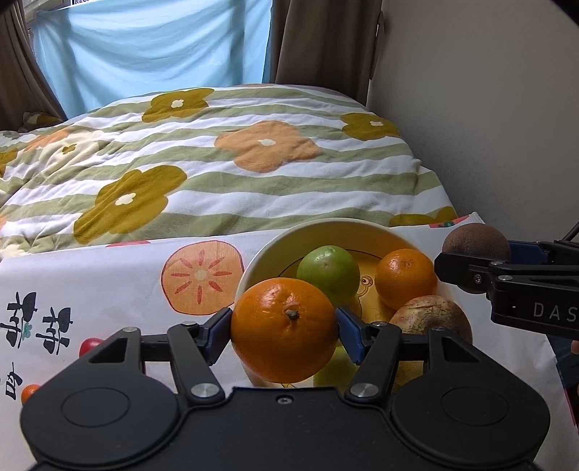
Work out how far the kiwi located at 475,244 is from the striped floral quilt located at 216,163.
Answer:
62.8 cm
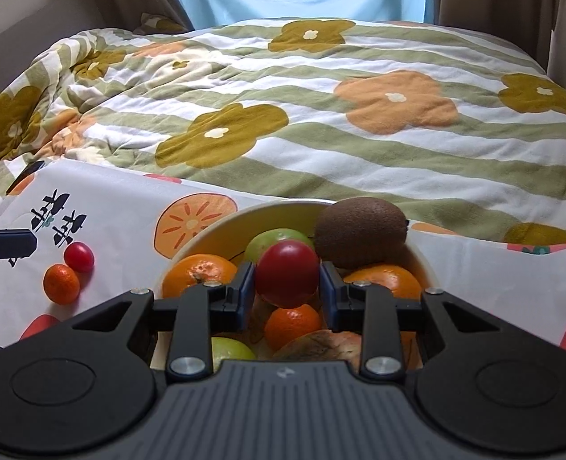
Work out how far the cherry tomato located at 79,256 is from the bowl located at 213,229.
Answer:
14.9 cm
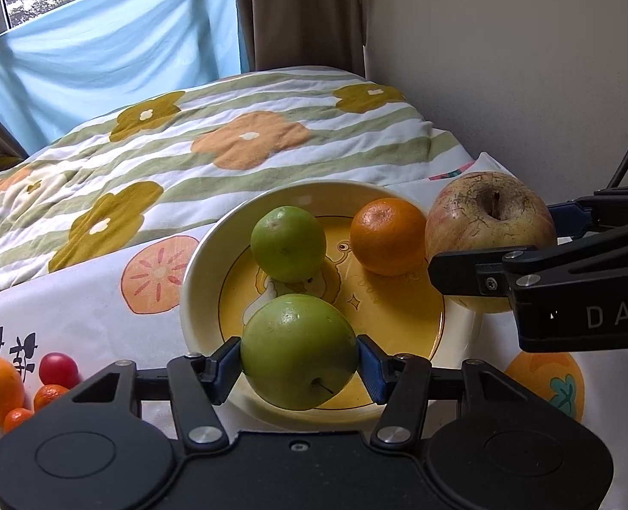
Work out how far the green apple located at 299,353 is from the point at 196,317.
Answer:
10.1 cm
